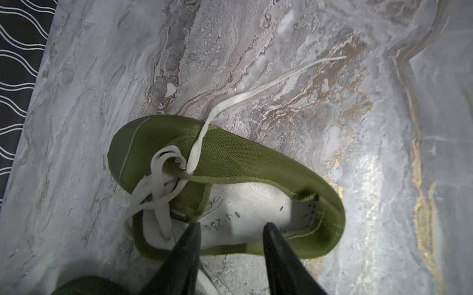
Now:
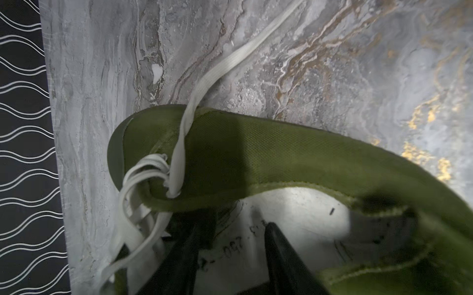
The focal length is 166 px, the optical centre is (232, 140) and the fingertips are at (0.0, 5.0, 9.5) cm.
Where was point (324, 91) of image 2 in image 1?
[286, 135]
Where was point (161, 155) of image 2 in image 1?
[178, 150]
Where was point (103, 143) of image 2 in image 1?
[94, 133]
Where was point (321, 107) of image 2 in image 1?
[283, 144]
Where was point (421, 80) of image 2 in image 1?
[334, 142]
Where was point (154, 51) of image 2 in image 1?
[172, 73]
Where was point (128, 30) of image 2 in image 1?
[153, 51]
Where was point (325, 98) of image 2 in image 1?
[286, 139]
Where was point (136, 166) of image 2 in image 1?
[165, 149]
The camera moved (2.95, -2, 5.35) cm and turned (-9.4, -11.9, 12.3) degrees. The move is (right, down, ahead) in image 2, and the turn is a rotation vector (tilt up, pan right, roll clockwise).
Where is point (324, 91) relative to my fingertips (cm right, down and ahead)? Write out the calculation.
Match in image 1: (286, 135)
Lens distortion: small
Without the rotation = (286, 135) rotated by (9.4, 11.9, -12.3) degrees = (324, 89)
Shift in y = 89 − 91 = -2 px, too small to triangulate
Depth by eye ≈ 11.7 cm
Right of the camera ≈ 6.5 cm
Down from the camera ≈ -3.2 cm
From the fingertips = (right, down, depth) − fingertips = (6.5, -3.2, 11.7) − (0.0, 5.0, 9.5) = (6.5, -8.2, 2.2) cm
Between the fingers? no
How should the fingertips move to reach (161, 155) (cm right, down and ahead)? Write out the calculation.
Match in image 1: (178, 150)
Lens distortion: small
Without the rotation = (178, 150) rotated by (9.4, 11.9, -12.3) degrees = (214, 130)
Shift in x = 214 − 161 = 53 px
Pixels from centre = 214 − 232 = -18 px
Depth = (focal length × move right − pixels from centre × move ahead) / shift = (166 × 2.95 − (-18) × 5.35) / 53 = (489.7 − (-96.3)) / 53 = 586 / 53 = 11.1 cm
Right of the camera = (x − centre x) × depth / focal length = (161 − 232) × 11.1 / 166 = -4.7 cm
Down from the camera = (y − centre y) × depth / focal length = (155 − 140) × 11.1 / 166 = 1.0 cm
From the fingertips = (right, down, depth) − fingertips = (-4.7, 1.0, 11.1) − (0.0, 5.0, 9.5) = (-4.7, -4.0, 1.6) cm
Between the fingers? no
